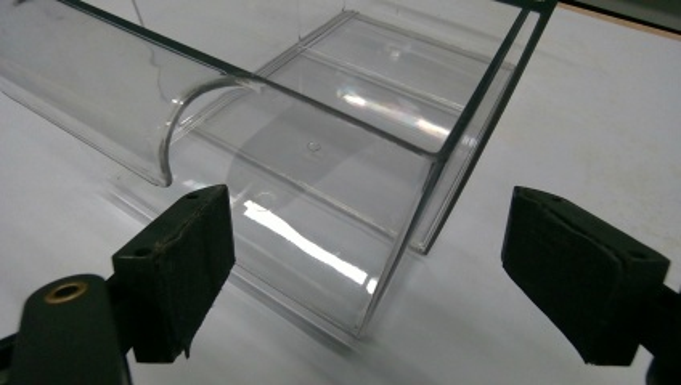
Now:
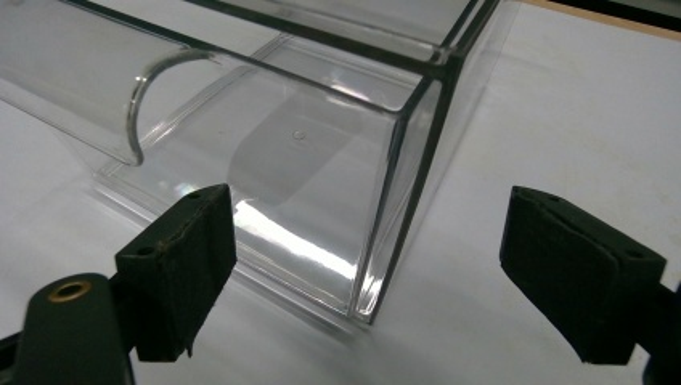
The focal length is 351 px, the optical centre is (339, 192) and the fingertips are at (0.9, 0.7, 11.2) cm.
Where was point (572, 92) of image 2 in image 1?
[597, 84]
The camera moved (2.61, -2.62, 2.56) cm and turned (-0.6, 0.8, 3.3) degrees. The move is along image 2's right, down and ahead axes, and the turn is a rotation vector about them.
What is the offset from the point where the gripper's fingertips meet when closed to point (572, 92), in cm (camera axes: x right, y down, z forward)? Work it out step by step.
Match in image 1: (597, 84)
Lens distortion: small
Corrected for the turn = (597, 84) rotated by (0.6, -0.8, -3.3) degrees = (584, 67)
Parallax in y = 67 - 92 = -25 px
Pixels from centre = 67 - 192 = -125 px
Depth = (focal length * move down - pixels from centre * move ahead) / parallax = (351 * (-2.62) - (-125) * 2.56) / (-25) = (-919.62 - (-320)) / (-25) = -599.62 / (-25) = 24.0 cm
Right of the camera ~ 16.1 cm
Down from the camera ~ -6.9 cm
Offset = (right, down, depth) - fingertips = (16.1, -6.9, 24.0) - (0.9, 0.7, 11.2) = (15.2, -7.6, 12.8) cm
Would closing now pinch that exact spot? no
